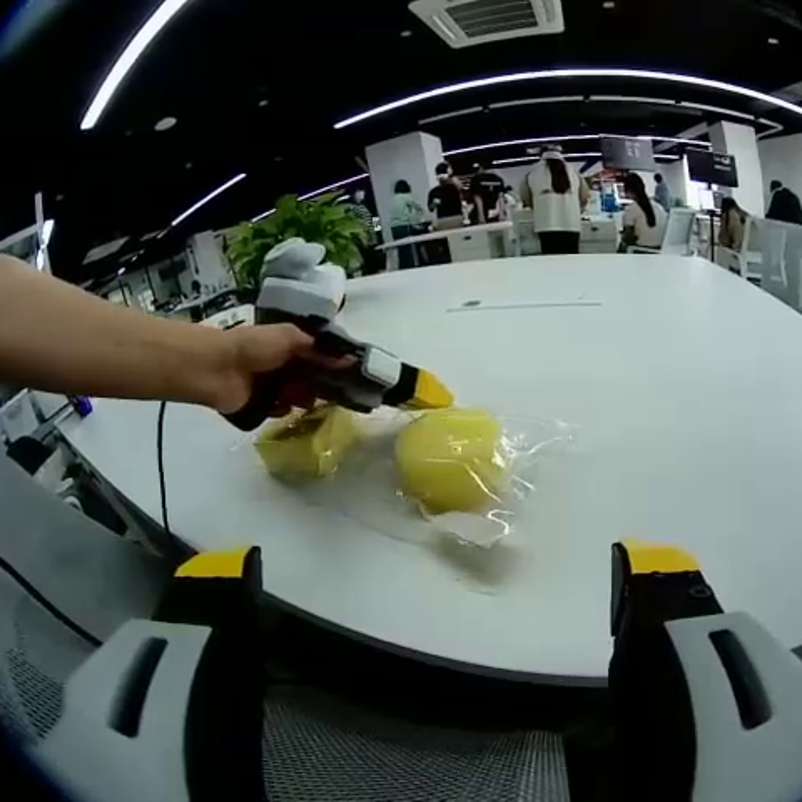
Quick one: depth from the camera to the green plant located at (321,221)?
29.8 inches

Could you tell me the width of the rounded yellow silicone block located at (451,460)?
2.8 inches

